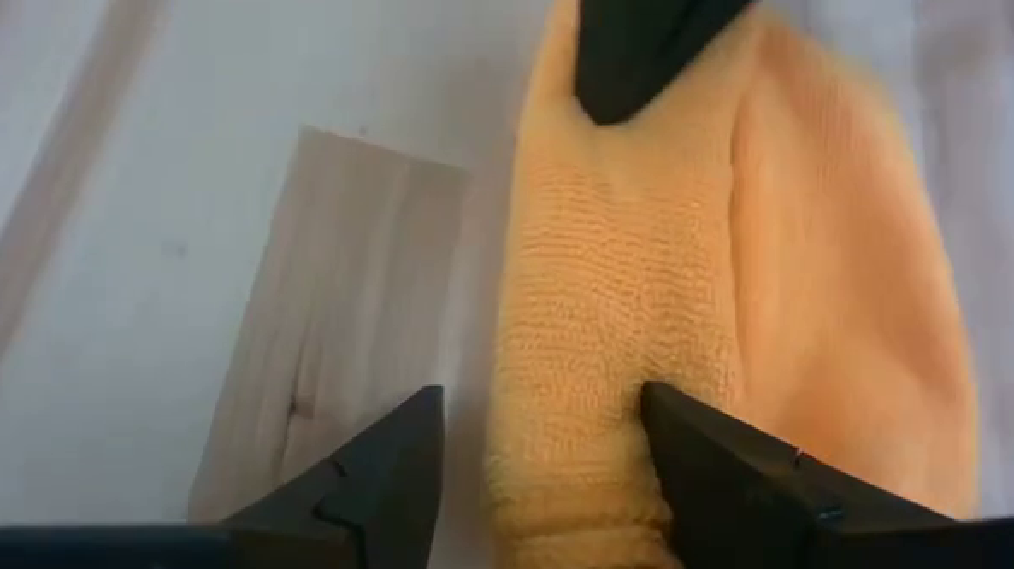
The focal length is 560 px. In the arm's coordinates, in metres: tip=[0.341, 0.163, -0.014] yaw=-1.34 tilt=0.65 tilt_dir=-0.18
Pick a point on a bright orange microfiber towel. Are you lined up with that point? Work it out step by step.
Bright orange microfiber towel: at (647, 281)
Going straight down, the gripper lands at: (544, 405)
Offset right in the picture ≈ 0.020 m
Offset up in the picture ≈ 0.025 m
Picture right, in the arm's axes = (cos(yaw), sin(yaw)) = (cos(-1.34), sin(-1.34)) = (0.229, -0.973)
Picture up, in the arm's axes = (-sin(yaw), cos(yaw)) = (0.973, 0.229)
Move = offset right × picture right + offset up × picture up = 0.020 × (0.229, -0.973) + 0.025 × (0.973, 0.229) = (0.029, -0.014) m
Goal = tip + move = (0.341, 0.163) + (0.029, -0.014) = (0.370, 0.149) m
Distance to move = √(0.029² + (-0.014)²) = 0.032 m
Lined up (within 0.02 m)? 0.032 ≥ 0.02, so no
